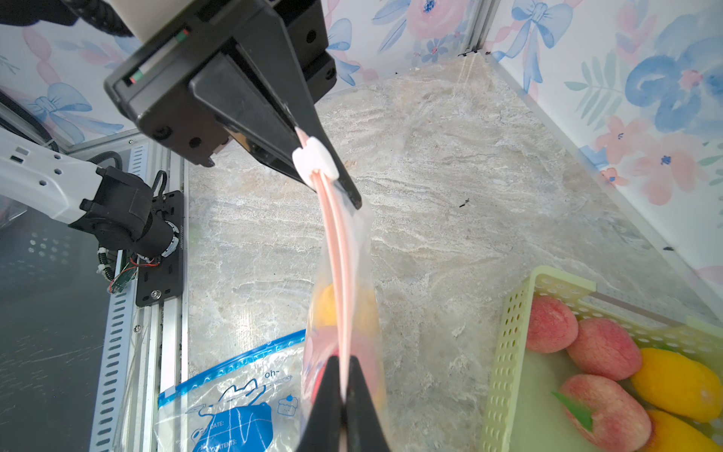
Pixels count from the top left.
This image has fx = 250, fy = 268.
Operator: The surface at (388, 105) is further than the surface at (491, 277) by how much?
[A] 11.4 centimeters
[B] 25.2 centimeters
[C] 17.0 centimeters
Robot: C
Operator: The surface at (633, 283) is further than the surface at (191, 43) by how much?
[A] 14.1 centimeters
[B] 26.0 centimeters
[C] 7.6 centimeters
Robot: B
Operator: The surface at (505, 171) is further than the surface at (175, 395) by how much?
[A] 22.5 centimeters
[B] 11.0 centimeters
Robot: B
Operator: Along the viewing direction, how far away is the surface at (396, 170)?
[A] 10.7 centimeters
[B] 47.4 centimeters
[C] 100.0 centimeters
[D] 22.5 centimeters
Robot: B
